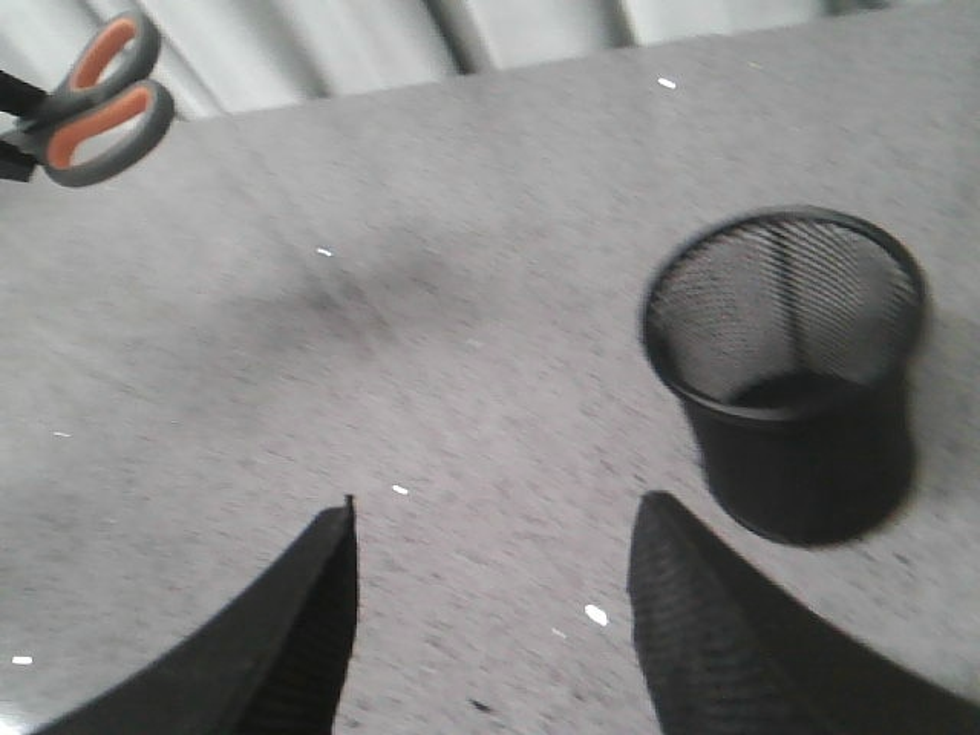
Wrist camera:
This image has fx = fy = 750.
how far r the fingers from the scissors at column 86, row 106
I need it in metres. Digits only. 0.30
